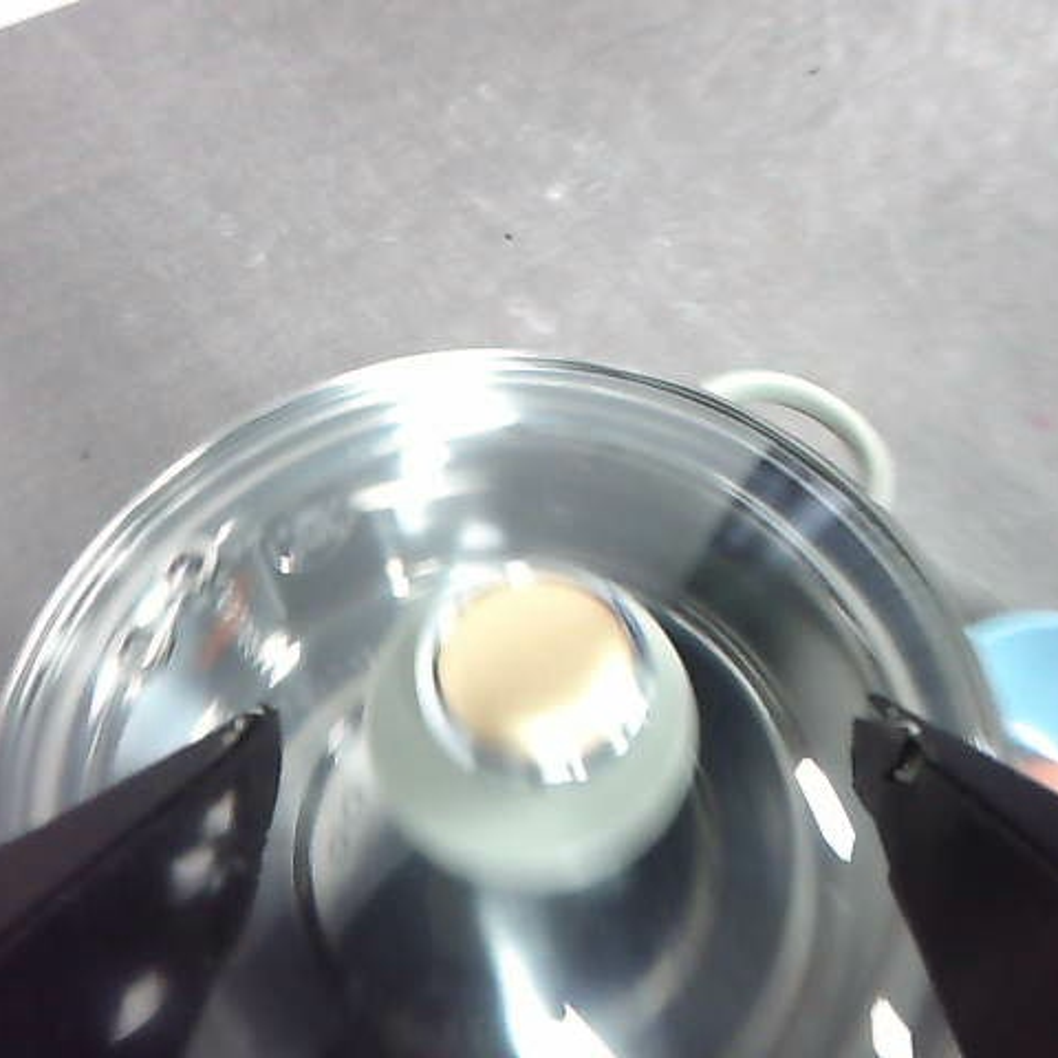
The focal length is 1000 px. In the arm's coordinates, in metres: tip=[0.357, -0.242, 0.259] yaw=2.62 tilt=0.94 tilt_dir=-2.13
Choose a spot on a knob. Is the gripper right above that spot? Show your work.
Knob: pixel (534, 721)
Spot straight below the gripper: (553, 886)
Offset right in the picture ≈ -0.004 m
Offset up in the picture ≈ 0.023 m
Picture right, in the arm's axes = (cos(yaw), sin(yaw)) = (cos(2.62), sin(2.62)) = (-0.867, 0.498)
Picture up, in the arm's axes = (-sin(yaw), cos(yaw)) = (-0.498, -0.867)
Move = offset right × picture right + offset up × picture up = -0.004 × (-0.867, 0.498) + 0.023 × (-0.498, -0.867) = (-0.008, -0.022) m
Target = tip + move = (0.357, -0.242) + (-0.008, -0.022) = (0.349, -0.264) m
Distance to move = √((-0.008)² + (-0.022)²) = 0.023 m
Lined up (within 0.02 m)? 0.023 ≥ 0.02, so no
